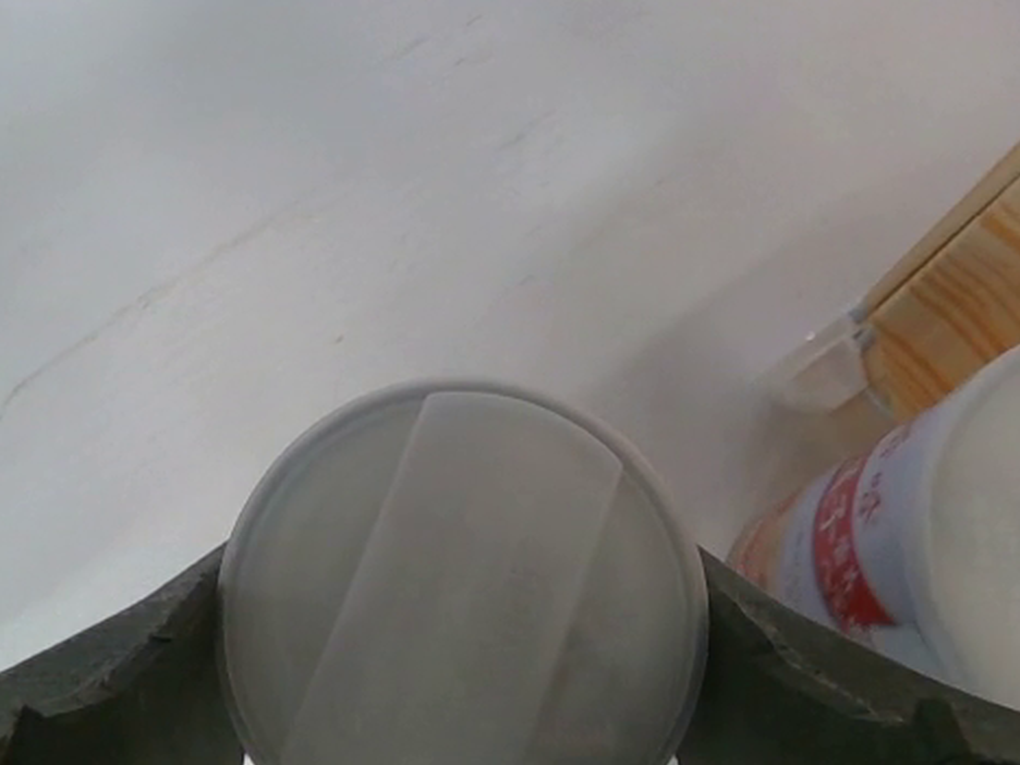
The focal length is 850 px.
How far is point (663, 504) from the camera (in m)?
0.12
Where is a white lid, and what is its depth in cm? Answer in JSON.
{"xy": [463, 600], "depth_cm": 11.2}
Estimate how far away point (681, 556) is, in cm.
11.4
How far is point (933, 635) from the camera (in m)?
0.12
